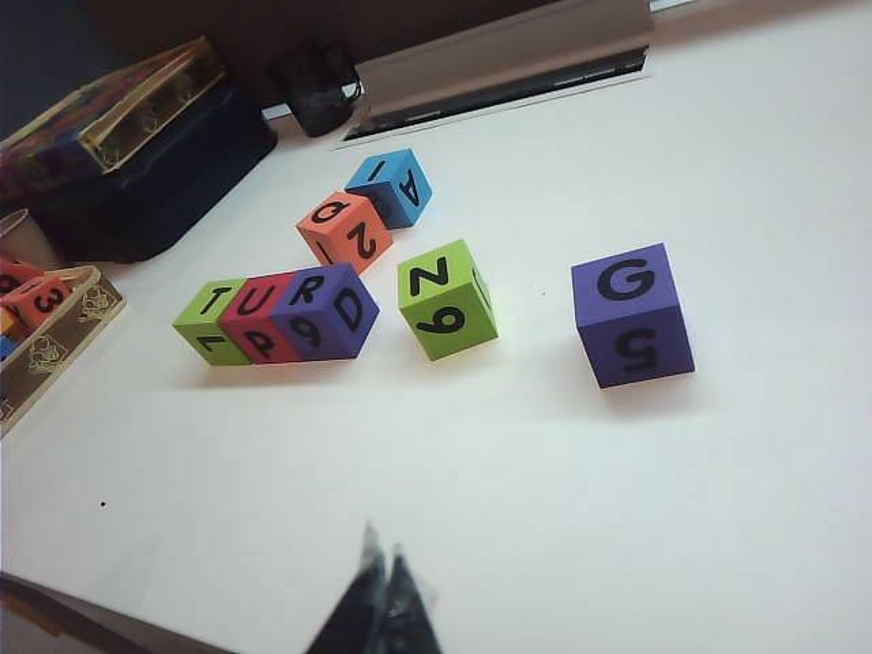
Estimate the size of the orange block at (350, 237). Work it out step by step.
Real size ≈ 6.7 cm
Edge pixels: (322, 204), (371, 262)
Apparent size = √((371 − 322)² + (262 − 204)²) = 76 px
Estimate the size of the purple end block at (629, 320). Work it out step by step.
Real size ≈ 6.9 cm
Edge pixels: (613, 256), (644, 379)
Apparent size = √((644 − 613)² + (379 − 256)²) = 127 px
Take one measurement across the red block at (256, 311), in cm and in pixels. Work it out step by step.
Real size ≈ 6.7 cm
Edge pixels: (254, 278), (261, 362)
Apparent size = √((261 − 254)² + (362 − 278)²) = 84 px
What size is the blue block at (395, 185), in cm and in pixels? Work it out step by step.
Real size ≈ 7.0 cm
Edge pixels: (365, 159), (422, 208)
Apparent size = √((422 − 365)² + (208 − 159)²) = 75 px
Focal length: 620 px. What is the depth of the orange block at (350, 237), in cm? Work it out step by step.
Depth = focal length × real size / apparent size = 620 × 6.7 / 76 = 54.7 cm
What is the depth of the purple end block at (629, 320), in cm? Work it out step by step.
Depth = focal length × real size / apparent size = 620 × 6.9 / 127 = 33.7 cm
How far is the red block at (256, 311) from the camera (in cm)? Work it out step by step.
Depth = focal length × real size / apparent size = 620 × 6.7 / 84 = 49.5 cm
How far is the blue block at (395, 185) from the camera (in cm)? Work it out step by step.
Depth = focal length × real size / apparent size = 620 × 7.0 / 75 = 57.9 cm
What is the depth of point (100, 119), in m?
0.757
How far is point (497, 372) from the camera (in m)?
0.386
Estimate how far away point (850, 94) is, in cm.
44.2
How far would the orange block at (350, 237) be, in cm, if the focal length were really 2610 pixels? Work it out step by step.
Depth = focal length × real size / apparent size = 2610 × 6.7 / 76 = 230.1 cm
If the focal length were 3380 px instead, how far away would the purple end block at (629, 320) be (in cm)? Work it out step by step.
Depth = focal length × real size / apparent size = 3380 × 6.9 / 127 = 183.6 cm
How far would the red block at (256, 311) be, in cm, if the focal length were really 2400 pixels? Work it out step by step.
Depth = focal length × real size / apparent size = 2400 × 6.7 / 84 = 191.4 cm
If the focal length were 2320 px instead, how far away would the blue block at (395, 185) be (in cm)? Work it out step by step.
Depth = focal length × real size / apparent size = 2320 × 7.0 / 75 = 216.5 cm
